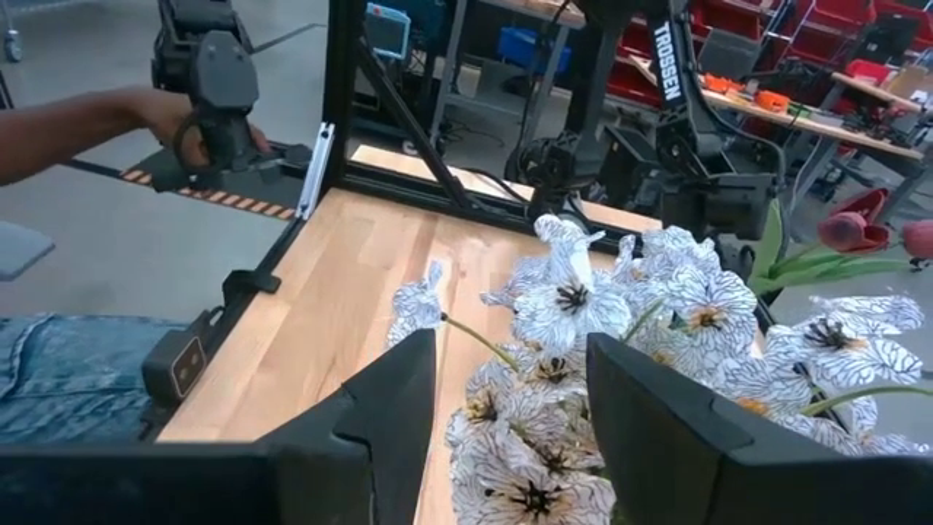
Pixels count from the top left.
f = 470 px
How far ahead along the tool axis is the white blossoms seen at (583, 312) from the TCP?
3.4cm

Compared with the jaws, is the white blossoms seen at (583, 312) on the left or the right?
Right

